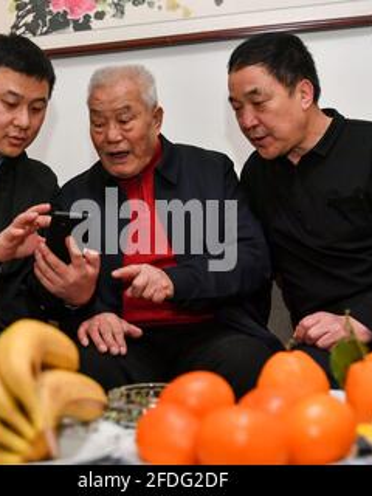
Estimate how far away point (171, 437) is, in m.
0.727
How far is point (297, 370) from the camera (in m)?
0.879
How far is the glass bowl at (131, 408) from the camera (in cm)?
93.4
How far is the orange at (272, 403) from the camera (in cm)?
79.6
